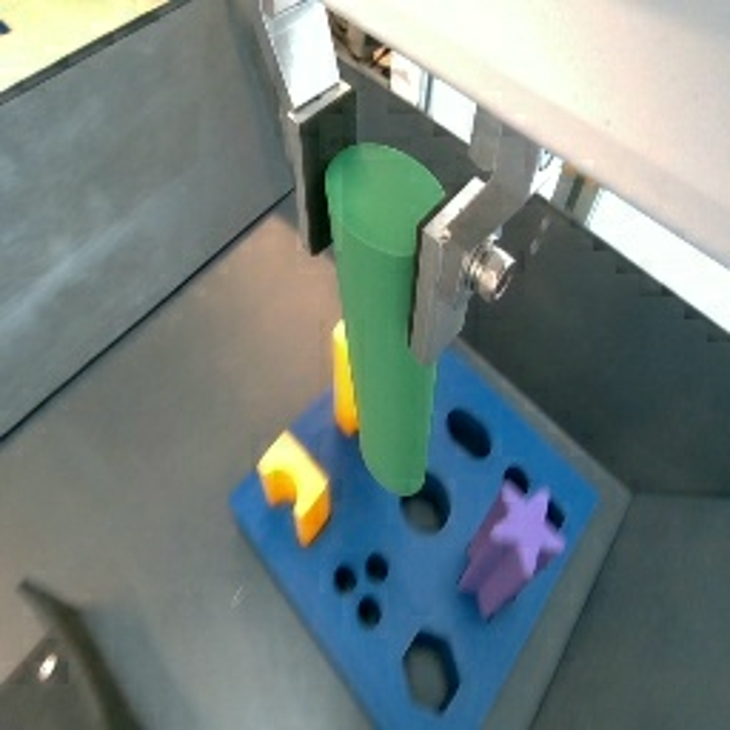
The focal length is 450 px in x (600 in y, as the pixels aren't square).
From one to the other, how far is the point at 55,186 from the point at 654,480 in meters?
0.64

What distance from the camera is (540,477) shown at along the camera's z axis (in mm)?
390

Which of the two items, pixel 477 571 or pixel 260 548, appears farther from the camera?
pixel 260 548

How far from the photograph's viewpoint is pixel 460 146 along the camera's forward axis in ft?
1.34

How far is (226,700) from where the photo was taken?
0.36m

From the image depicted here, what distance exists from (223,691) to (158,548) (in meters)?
0.12

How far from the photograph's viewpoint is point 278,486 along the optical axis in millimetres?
358

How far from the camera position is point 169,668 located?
14.51 inches

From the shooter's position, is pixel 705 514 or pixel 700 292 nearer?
pixel 705 514

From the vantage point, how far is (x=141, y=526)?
41.8 cm

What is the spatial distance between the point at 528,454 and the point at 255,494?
24.3 cm

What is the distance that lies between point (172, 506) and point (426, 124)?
368 mm

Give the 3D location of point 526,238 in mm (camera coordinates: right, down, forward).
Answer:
(155, -87, 405)

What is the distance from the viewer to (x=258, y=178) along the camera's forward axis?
58.1 cm

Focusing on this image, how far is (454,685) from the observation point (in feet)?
1.10

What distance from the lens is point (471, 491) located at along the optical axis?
0.38 meters

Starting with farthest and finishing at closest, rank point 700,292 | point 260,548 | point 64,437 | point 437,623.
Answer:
1. point 64,437
2. point 700,292
3. point 260,548
4. point 437,623

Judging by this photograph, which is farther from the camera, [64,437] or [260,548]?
[64,437]

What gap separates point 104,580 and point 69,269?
0.25m

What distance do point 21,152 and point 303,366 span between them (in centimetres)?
33.2

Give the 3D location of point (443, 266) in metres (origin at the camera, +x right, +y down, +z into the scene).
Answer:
(0.021, -0.018, 0.108)

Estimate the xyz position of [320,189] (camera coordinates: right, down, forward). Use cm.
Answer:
(-1.1, -4.1, 14.0)

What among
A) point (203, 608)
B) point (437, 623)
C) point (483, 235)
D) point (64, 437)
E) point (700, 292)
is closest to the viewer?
point (483, 235)
